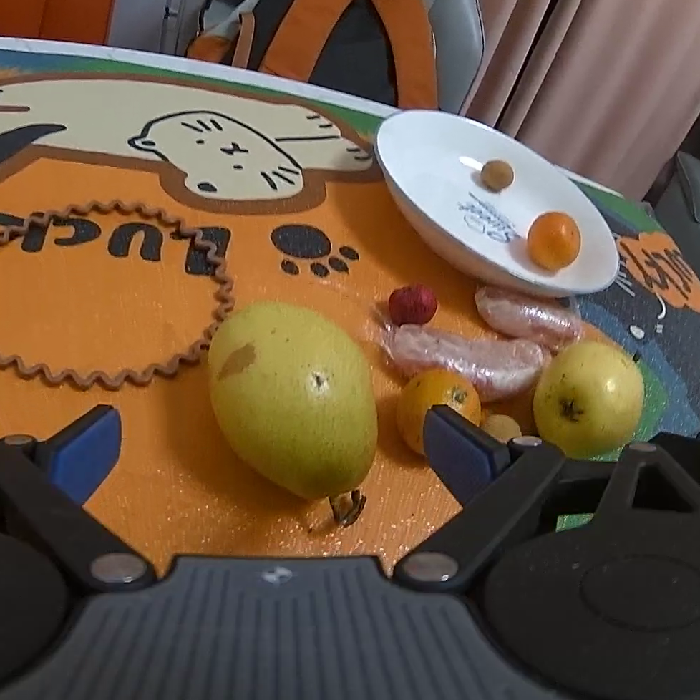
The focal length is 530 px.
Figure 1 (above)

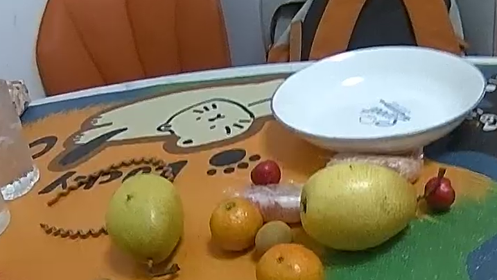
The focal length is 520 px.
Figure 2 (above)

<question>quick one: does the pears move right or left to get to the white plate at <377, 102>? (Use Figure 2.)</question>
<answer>Right.</answer>
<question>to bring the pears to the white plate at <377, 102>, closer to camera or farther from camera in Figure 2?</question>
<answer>Farther.</answer>
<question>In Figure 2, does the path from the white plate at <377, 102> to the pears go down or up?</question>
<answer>Down.</answer>
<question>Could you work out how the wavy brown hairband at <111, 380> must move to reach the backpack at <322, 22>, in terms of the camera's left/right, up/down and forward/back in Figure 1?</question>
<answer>Right 13.8 centimetres, up 40.7 centimetres and forward 45.7 centimetres.</answer>
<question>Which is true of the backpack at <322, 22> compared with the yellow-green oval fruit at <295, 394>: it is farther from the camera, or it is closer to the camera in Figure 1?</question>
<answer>Farther.</answer>
